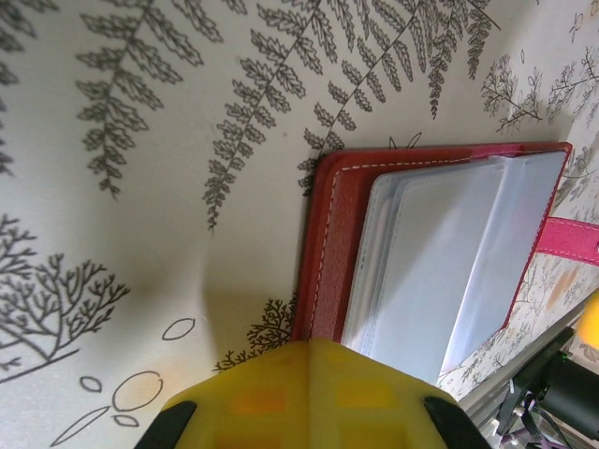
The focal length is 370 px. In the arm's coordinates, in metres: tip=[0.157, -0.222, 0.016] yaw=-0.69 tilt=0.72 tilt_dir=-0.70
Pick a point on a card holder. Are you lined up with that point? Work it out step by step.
Card holder: at (327, 243)
Where the gripper would land if lowered vertically: (298, 348)
Offset right in the image ≈ 0.005 m
Offset up in the image ≈ 0.032 m
Image right, in the arm's axes = (cos(yaw), sin(yaw)) = (cos(-0.69), sin(-0.69)) = (0.771, -0.637)
Image up, in the arm's axes = (-sin(yaw), cos(yaw)) = (0.637, 0.771)
Move = offset right × image right + offset up × image up = 0.005 × (0.771, -0.637) + 0.032 × (0.637, 0.771) = (0.024, 0.021) m
New position = tip + move = (0.157, -0.222) + (0.024, 0.021) = (0.181, -0.201) m
Length of the move = √(0.024² + 0.021²) = 0.032 m
Lined up (within 0.02 m)? 0.032 ≥ 0.02, so no
